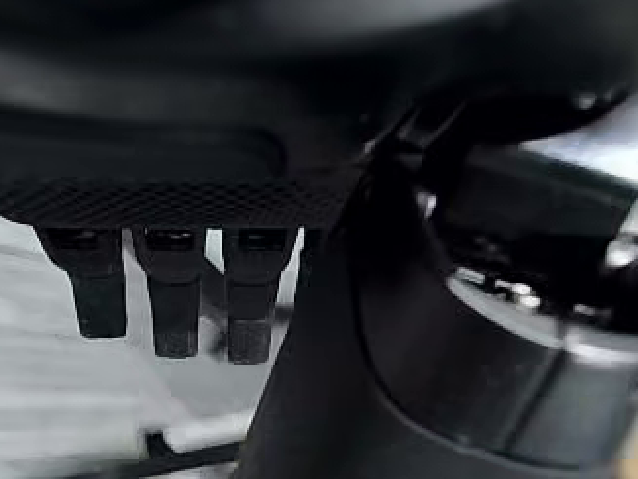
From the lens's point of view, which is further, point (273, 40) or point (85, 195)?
point (85, 195)

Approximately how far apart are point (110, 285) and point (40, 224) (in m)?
0.06

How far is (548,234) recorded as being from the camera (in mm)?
73

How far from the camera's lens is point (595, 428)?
67mm

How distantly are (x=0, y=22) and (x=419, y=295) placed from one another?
4.8 centimetres

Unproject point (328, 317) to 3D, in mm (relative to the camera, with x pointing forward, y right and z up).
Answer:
(74, 1, -10)

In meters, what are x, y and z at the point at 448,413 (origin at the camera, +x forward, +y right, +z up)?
(0.066, 0.014, -0.019)

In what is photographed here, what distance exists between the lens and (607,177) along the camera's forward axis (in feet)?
0.23

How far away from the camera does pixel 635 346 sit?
6.6cm

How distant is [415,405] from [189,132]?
39 mm

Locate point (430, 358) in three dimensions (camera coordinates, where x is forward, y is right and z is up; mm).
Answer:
(66, 12, -13)

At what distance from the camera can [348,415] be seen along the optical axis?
0.231 ft

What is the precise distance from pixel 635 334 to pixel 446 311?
0.81 inches

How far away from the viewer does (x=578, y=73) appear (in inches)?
2.46

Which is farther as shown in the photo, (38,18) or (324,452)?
(324,452)

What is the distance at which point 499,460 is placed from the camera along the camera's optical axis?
6.8cm

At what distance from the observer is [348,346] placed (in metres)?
0.07

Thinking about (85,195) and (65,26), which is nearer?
(65,26)

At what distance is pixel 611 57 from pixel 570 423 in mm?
36

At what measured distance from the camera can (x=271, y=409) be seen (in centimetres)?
8.2
